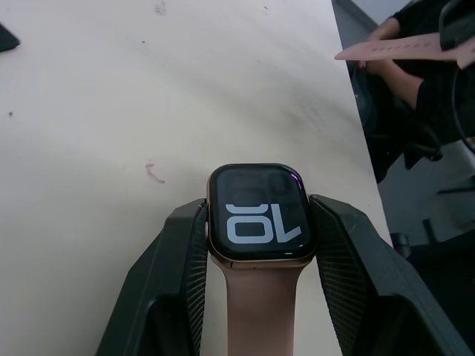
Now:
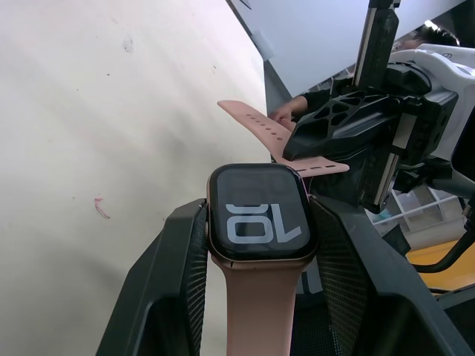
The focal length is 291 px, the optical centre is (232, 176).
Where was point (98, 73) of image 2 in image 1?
[132, 41]
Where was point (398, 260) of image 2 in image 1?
on the gripper
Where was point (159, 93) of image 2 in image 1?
[203, 48]
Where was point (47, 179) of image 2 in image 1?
[94, 152]
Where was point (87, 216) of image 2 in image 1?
[140, 182]
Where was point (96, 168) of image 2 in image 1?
[143, 135]
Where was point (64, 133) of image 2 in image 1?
[105, 105]
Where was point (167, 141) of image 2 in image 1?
[219, 95]
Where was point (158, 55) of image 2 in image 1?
[196, 10]
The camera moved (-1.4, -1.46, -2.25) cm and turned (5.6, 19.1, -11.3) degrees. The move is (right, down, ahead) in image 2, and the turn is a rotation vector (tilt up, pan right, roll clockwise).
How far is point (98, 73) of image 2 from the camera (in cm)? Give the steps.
Match in image 1: (132, 41)
Lens distortion: small
Without the rotation = (132, 41) rotated by (-5.6, -19.1, 11.3) degrees = (46, 25)
Shift in x = 46 - 98 = -52 px
Pixels from centre = 46 - 232 = -186 px
Depth = (focal length * move right - pixels from centre * move ahead) / shift = (291 * (-1.4) - (-186) * (-2.25)) / (-52) = (-407.4 - 418.5) / (-52) = -825.9 / (-52) = 15.9 cm
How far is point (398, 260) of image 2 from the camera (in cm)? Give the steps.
Match in image 1: it moves with the camera, so can't triangulate
Depth ~ 6.1 cm
